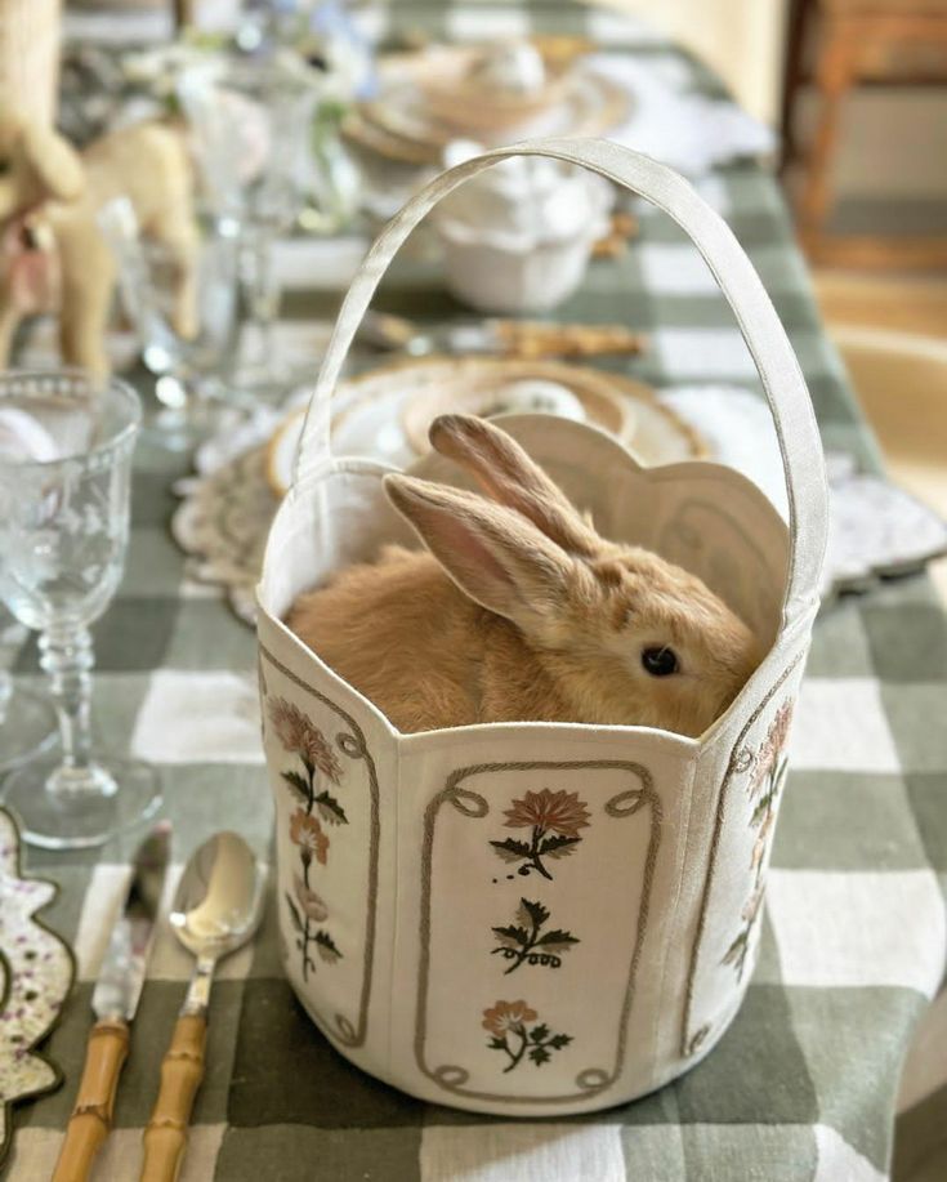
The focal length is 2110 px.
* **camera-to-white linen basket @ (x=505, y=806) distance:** 74.4 cm
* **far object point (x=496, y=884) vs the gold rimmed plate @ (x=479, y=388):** the gold rimmed plate @ (x=479, y=388)
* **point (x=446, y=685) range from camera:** 81.5 cm
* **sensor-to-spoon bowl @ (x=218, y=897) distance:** 90.3 cm
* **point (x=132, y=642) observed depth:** 107.7 cm
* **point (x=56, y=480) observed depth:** 89.6 cm
